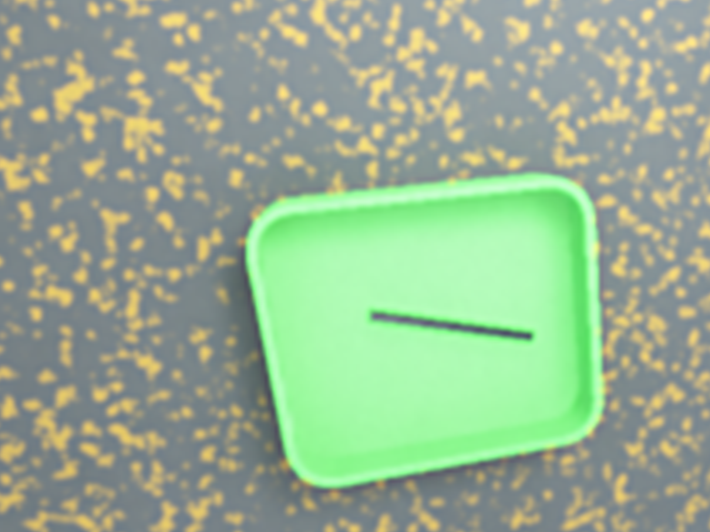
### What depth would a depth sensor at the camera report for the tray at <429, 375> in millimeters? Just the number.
366

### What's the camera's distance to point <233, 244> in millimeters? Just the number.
356

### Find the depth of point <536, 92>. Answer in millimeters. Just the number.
351

